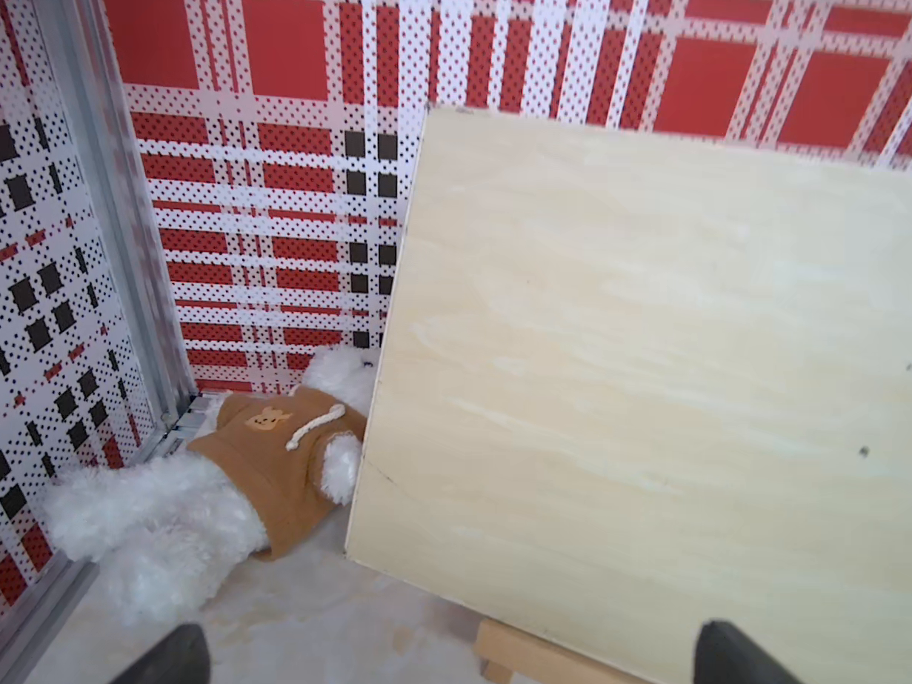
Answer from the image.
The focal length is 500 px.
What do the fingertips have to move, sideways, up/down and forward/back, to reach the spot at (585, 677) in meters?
Right by 0.083m; down by 0.205m; forward by 0.129m
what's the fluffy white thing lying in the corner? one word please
plushie
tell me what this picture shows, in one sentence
a white plush toy in a brown hoodie lies in a corner by red and white plaid panels, partly behind a large pale wooden board.
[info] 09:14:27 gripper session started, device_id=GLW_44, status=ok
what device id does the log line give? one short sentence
the device id is GLW_44.
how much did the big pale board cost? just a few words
can't tell from the photo
